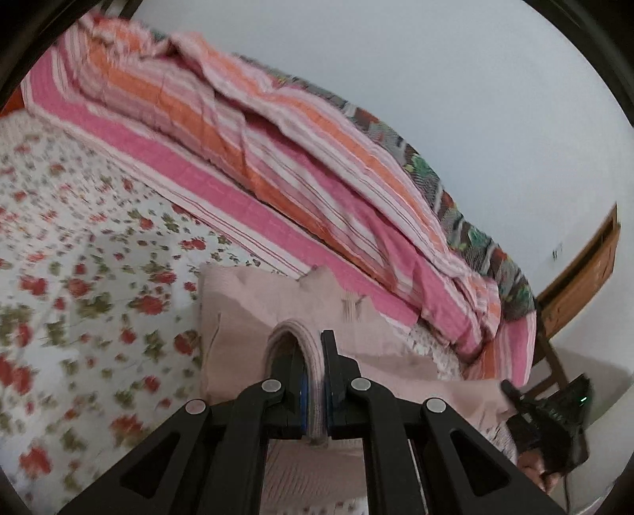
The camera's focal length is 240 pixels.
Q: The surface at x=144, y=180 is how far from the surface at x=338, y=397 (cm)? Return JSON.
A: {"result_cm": 35.2}
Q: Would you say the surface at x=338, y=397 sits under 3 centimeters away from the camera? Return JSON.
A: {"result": false}
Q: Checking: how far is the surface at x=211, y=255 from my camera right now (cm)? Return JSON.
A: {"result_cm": 28.0}
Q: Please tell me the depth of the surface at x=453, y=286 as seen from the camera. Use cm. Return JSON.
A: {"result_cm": 52.0}
